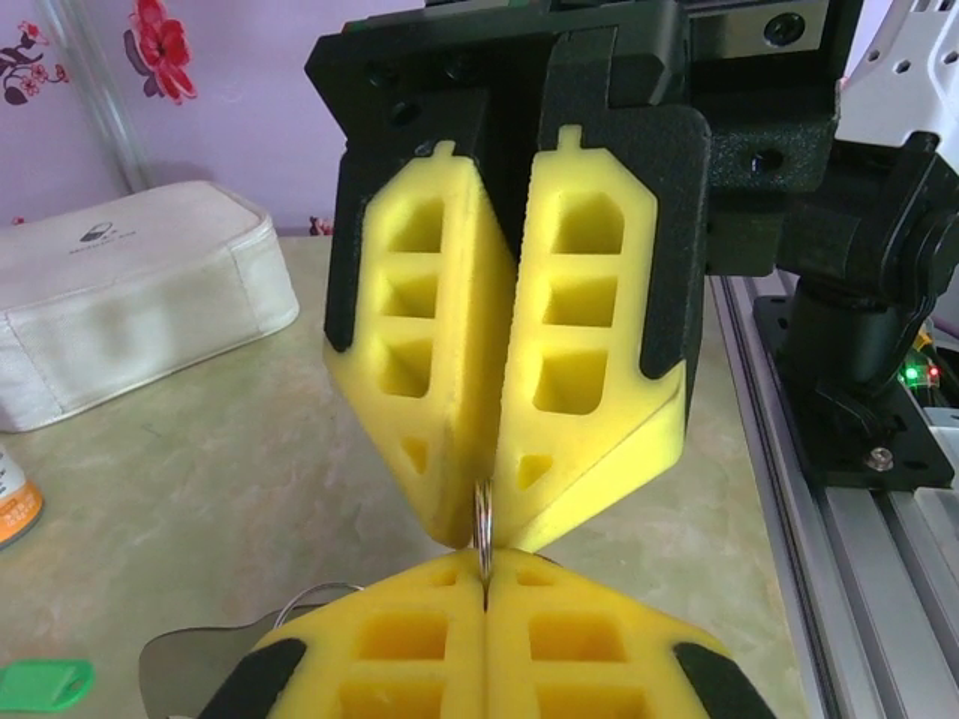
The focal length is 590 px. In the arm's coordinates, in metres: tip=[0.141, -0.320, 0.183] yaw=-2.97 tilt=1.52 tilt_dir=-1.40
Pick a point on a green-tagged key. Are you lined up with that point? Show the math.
Green-tagged key: pixel (35, 685)
Spot straight below the gripper: (486, 543)
Offset right in the picture ≈ -0.223 m
Offset up in the picture ≈ 0.077 m (measured parallel to the ground, though from here the point appears below the landing spot)
Picture right, in the arm's axes = (cos(yaw), sin(yaw)) = (cos(-2.97), sin(-2.97)) = (-0.985, -0.171)
Picture up, in the arm's axes = (-sin(yaw), cos(yaw)) = (0.171, -0.985)
Move = offset right × picture right + offset up × picture up = -0.223 × (-0.985, -0.171) + 0.077 × (0.171, -0.985) = (0.233, -0.038) m
Target = tip + move = (0.141, -0.320) + (0.233, -0.038) = (0.374, -0.358) m
Distance to move = √(0.233² + (-0.038)²) = 0.236 m
Lined up (within 0.02 m)? 0.236 ≥ 0.02, so no
